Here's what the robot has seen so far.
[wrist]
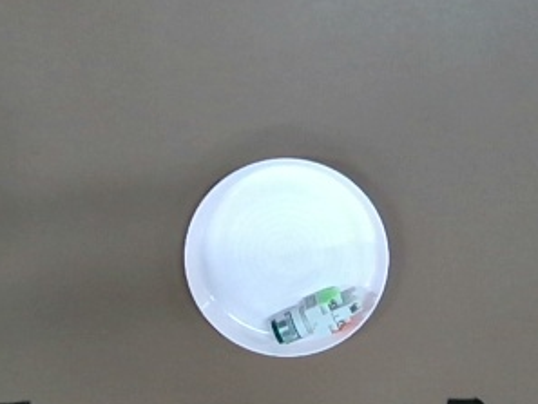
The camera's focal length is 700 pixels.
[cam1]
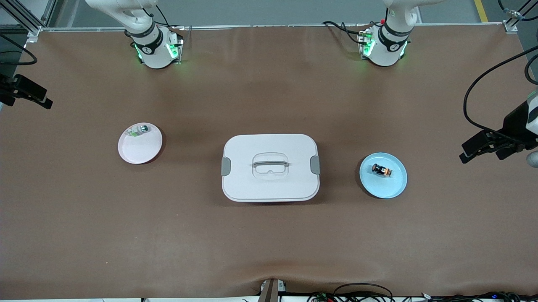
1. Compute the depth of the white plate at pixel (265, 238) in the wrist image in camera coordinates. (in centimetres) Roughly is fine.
65 centimeters.
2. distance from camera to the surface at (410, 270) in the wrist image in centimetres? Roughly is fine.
65 centimeters.
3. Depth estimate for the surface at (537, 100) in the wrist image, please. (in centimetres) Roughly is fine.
61 centimeters.
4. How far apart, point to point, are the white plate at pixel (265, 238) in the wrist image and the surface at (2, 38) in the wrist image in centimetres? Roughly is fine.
30 centimeters.
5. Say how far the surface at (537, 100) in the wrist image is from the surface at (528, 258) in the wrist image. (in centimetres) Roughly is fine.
14 centimeters.
